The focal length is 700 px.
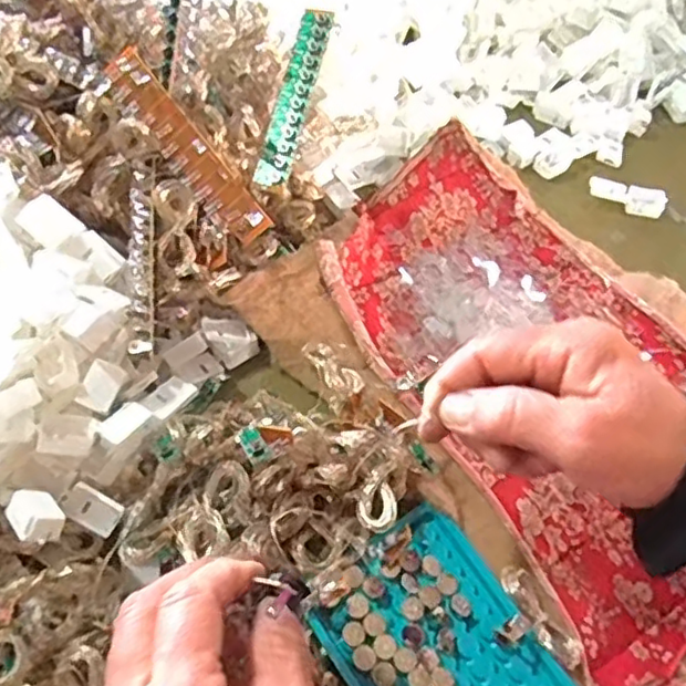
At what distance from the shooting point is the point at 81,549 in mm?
356

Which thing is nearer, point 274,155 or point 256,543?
point 256,543

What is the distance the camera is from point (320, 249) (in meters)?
0.439

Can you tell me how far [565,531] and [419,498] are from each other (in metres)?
0.082

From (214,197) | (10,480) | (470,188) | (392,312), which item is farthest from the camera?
(470,188)

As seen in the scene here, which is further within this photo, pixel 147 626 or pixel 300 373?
pixel 300 373

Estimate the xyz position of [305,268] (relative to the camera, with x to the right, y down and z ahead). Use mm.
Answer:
(-23, -46, 436)

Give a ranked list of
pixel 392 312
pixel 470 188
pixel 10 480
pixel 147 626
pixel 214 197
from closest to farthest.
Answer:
pixel 147 626 < pixel 10 480 < pixel 214 197 < pixel 392 312 < pixel 470 188

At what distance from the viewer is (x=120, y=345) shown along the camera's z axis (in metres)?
0.366

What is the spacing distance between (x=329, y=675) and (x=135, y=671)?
116 millimetres

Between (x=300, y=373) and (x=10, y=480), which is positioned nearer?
(x=10, y=480)

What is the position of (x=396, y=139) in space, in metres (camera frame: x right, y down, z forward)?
(0.040, -0.150, 0.520)

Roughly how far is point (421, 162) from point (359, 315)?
14.1 centimetres

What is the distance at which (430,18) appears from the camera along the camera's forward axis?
0.560 metres

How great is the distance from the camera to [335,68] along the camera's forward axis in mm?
522

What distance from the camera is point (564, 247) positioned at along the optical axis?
48.3cm

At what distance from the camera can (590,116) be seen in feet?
1.810

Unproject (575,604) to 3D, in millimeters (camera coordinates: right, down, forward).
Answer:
(120, 135, 362)

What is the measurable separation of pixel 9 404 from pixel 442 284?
0.880ft

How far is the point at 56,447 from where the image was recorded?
0.335m

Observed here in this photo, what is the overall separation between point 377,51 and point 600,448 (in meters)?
0.397

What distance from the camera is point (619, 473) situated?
0.265 metres

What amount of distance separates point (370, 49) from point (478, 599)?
1.339ft
